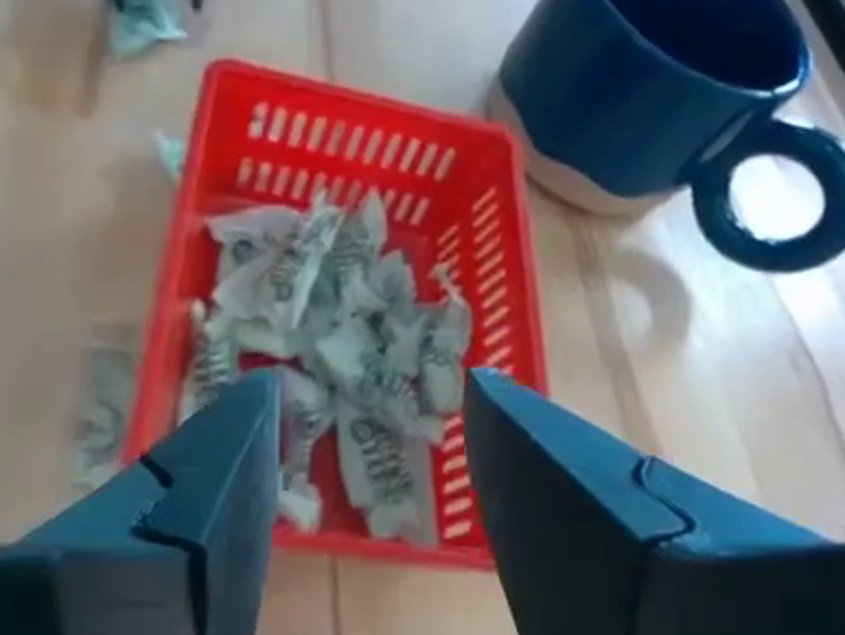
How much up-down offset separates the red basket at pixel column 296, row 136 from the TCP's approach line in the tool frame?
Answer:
up by 0.6 inches
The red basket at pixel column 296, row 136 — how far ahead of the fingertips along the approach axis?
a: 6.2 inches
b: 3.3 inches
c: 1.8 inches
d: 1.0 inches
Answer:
a
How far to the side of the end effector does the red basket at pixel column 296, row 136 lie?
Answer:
left by 0.8 inches
